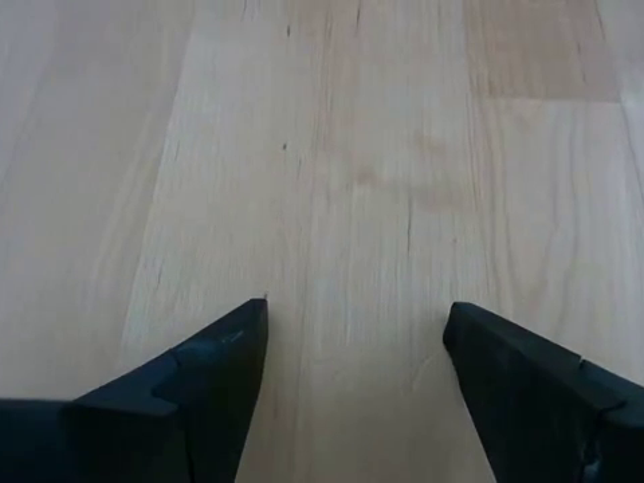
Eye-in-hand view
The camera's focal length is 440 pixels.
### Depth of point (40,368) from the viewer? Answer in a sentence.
The camera is separated from point (40,368) by 10.8 cm.

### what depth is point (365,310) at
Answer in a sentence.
From the viewpoint of this photo, point (365,310) is 11.3 cm away.

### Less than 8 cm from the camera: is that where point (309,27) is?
No.

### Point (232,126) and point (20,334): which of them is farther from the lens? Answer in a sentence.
Of the pair point (232,126) and point (20,334), the one farther out is point (232,126).

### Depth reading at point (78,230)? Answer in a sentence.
In camera coordinates, point (78,230) has a depth of 12.2 cm.

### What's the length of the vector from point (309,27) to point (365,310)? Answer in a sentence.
Point (309,27) and point (365,310) sit about 10.0 cm from each other.

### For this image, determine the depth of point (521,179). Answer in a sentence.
Seen from the camera, point (521,179) lies at a depth of 12.6 cm.

